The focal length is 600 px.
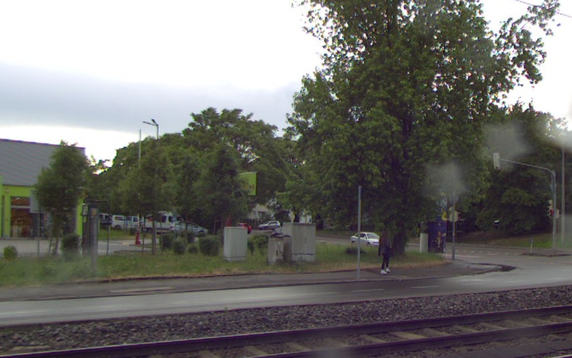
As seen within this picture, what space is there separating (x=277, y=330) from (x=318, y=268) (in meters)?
12.1

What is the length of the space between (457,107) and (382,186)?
15.0 ft

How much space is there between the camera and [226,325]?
9.32 meters

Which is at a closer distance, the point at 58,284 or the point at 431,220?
the point at 58,284

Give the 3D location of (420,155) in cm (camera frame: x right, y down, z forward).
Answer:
(526, -89, 2311)

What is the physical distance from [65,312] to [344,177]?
1763cm

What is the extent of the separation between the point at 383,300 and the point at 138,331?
469cm

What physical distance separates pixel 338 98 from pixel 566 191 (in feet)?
131

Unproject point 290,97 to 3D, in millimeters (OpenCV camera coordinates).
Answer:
(266, -3461, 27268)

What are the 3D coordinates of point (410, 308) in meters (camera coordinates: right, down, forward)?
(2.34, 2.31, 10.97)

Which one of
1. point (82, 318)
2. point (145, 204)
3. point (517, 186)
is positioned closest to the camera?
point (82, 318)

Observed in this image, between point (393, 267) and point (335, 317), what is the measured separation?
41.4 ft

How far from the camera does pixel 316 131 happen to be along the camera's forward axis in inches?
994

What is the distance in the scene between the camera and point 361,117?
24181mm

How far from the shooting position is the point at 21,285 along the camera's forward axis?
16.4 m

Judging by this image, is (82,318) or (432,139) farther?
(432,139)

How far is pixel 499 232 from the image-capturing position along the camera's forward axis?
60704mm

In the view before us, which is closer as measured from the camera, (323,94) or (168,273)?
(168,273)

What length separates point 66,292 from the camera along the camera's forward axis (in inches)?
613

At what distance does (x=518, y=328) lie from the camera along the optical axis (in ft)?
30.0

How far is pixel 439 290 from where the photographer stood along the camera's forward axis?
12.4m

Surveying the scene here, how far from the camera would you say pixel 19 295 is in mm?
15069

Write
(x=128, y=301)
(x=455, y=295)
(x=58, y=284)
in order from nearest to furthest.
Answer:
(x=455, y=295) < (x=128, y=301) < (x=58, y=284)
